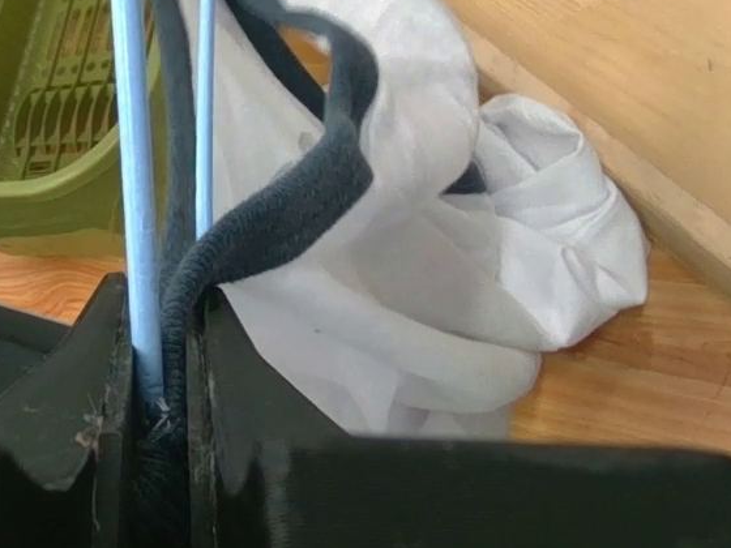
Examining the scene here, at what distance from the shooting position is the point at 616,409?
1.568 ft

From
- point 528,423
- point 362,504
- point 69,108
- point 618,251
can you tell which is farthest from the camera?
point 69,108

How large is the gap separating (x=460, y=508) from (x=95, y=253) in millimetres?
602

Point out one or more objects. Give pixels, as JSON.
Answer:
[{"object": "blue hanger", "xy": [129, 22]}]

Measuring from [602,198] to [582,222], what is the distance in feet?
0.057

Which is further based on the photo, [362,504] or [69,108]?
[69,108]

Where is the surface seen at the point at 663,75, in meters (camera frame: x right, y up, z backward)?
(0.166, 0.115, -0.521)

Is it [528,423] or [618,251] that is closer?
[618,251]

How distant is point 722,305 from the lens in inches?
18.85

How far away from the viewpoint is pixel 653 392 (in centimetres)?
47.5

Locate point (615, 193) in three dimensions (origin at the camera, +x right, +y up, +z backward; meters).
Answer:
(0.113, 0.039, -0.426)

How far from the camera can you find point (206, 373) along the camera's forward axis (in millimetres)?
98

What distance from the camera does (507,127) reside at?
458 millimetres

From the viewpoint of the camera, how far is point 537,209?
16.10 inches

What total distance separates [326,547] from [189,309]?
0.092 m

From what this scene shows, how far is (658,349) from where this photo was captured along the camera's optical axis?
0.481m

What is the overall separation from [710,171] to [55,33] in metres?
0.511

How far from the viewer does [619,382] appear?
1.580 feet
